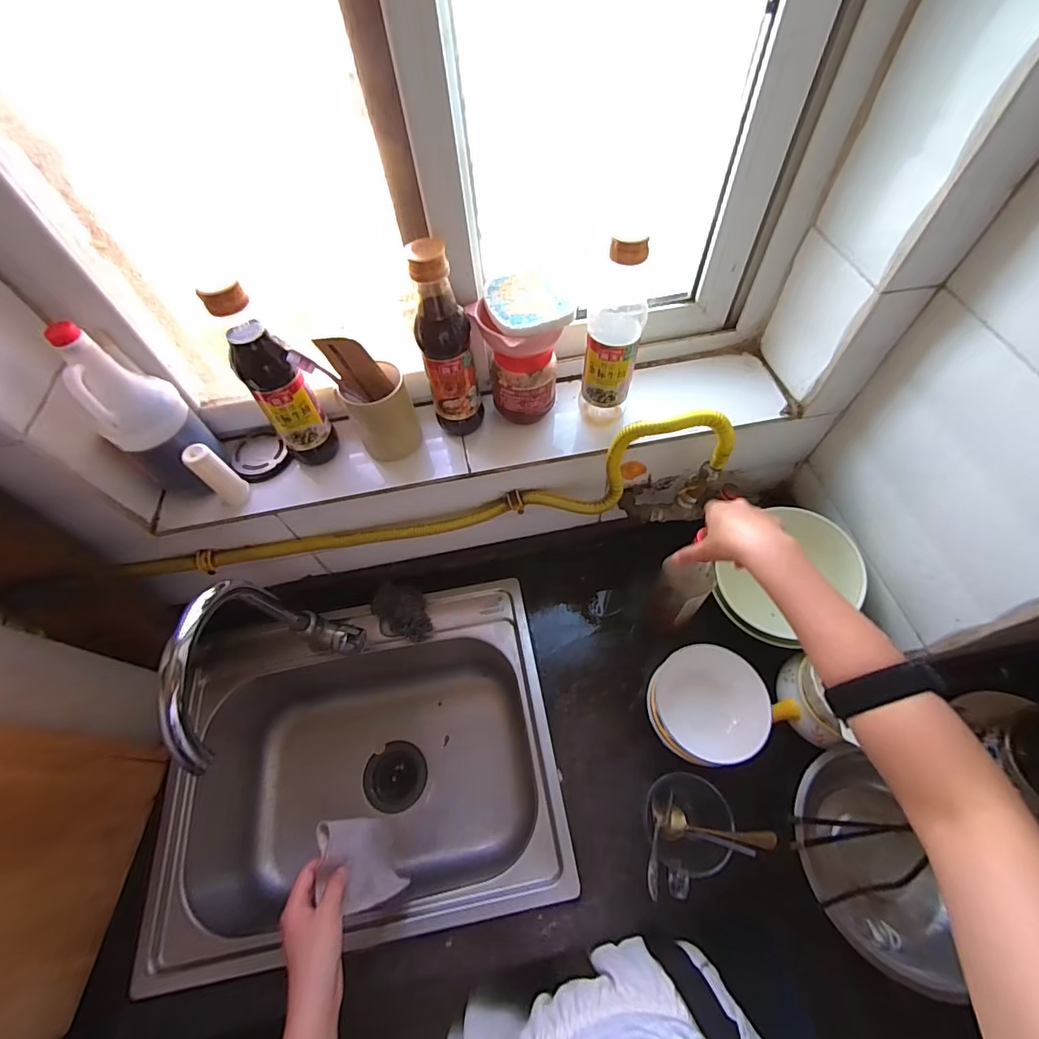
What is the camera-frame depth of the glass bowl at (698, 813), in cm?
60.6
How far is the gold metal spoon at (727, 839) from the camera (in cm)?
57.1
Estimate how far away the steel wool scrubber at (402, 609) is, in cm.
77.7
